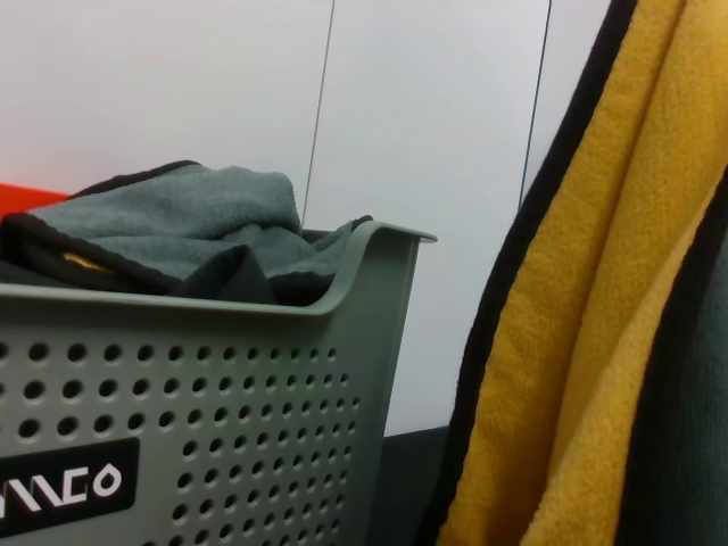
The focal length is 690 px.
more remote of point 226,17 and point 505,197: point 505,197
more remote of point 201,512 and point 468,82: point 468,82
more remote of point 61,491 and point 315,515: point 315,515
lens-to-point 453,48 distance (cm): 74.0
